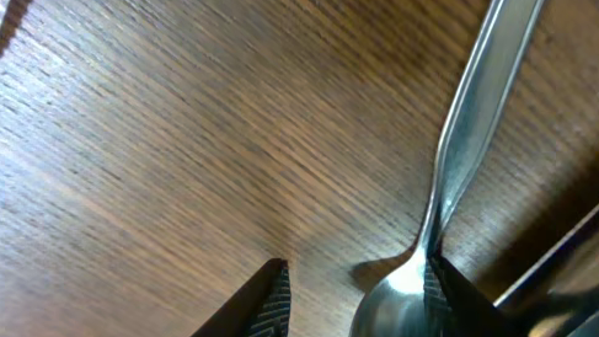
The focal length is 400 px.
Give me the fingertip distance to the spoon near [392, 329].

2.1 cm.

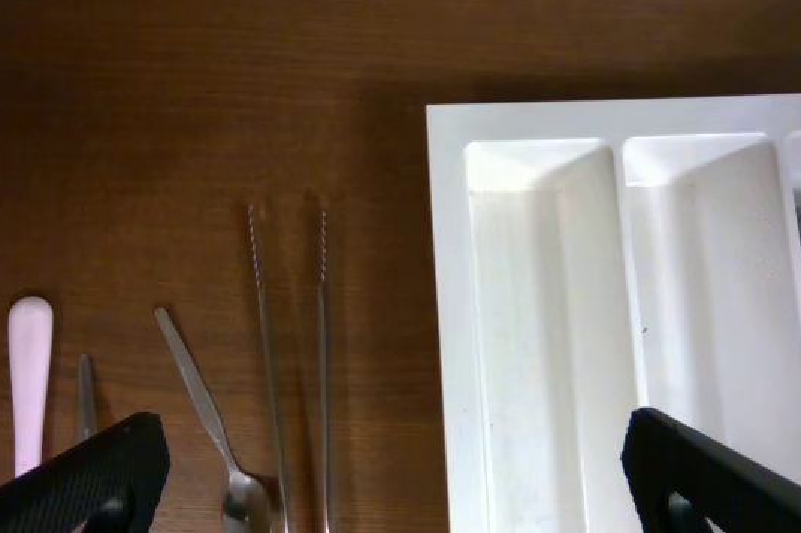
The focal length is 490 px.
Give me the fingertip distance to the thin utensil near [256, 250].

20.1 cm.

